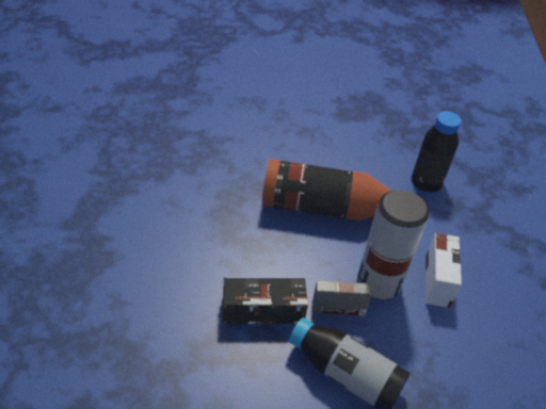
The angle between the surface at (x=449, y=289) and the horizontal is 90°.
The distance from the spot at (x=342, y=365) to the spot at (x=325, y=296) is 8.8 centimetres.
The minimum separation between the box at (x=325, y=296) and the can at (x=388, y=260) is 1.3 centimetres.
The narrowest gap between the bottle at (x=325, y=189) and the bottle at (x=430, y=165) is 5.5 centimetres.
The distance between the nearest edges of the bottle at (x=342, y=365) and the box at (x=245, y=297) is 1.1 centimetres.
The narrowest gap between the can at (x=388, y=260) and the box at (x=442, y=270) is 2.9 centimetres.
